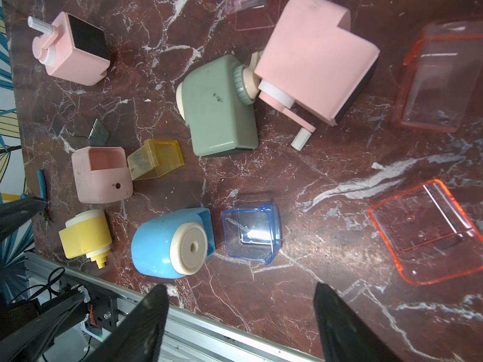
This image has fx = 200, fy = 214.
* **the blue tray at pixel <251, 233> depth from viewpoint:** 0.246 m.
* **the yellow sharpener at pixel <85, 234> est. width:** 0.086 m.
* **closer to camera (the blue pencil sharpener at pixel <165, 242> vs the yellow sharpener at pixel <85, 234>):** The blue pencil sharpener.
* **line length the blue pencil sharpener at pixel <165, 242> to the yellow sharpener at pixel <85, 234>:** 0.235 m.
